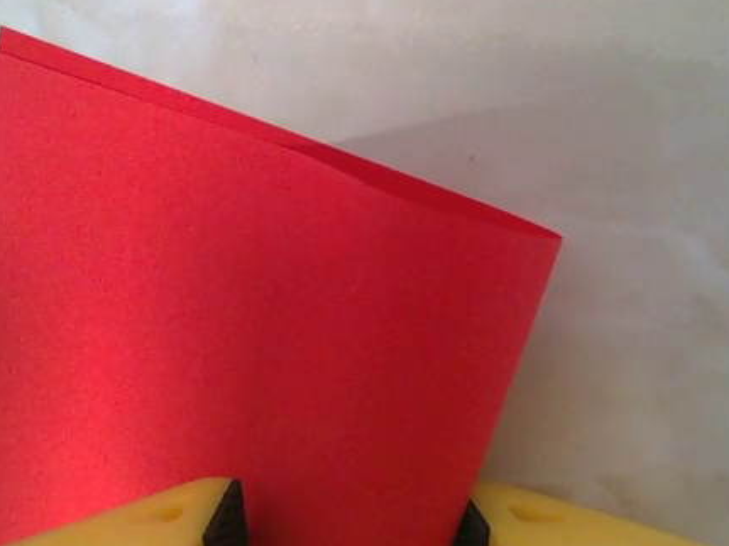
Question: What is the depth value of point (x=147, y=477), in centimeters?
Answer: Around 10.3 centimeters

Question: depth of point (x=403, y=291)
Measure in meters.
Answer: Around 0.083 meters

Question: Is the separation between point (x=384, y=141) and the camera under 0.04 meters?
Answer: No

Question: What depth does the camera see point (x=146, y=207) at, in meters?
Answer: Around 0.097 meters

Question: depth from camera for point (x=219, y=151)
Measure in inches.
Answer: Around 3.7 inches

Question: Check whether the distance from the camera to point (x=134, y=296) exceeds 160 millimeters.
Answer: No

